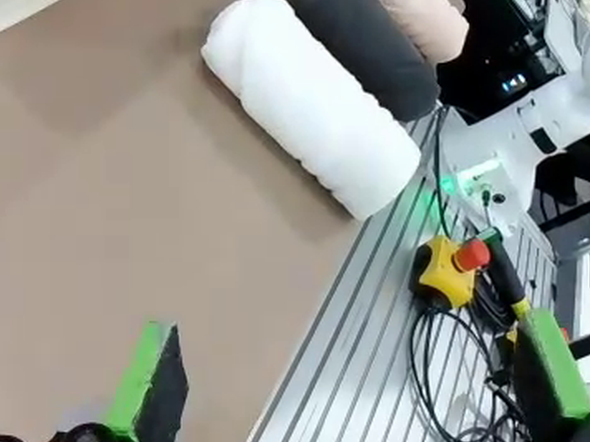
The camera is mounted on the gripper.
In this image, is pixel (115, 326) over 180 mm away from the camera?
Yep.

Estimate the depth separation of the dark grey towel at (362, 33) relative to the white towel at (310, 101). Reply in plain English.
Close to 119 mm.

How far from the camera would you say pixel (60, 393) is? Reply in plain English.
Somewhere near 312 mm.

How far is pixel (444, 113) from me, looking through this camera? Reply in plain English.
About 1076 mm from the camera.

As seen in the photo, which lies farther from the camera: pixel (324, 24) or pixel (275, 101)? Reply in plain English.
Pixel (324, 24) is further.

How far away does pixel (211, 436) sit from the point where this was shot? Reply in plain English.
Roughly 366 mm from the viewpoint.

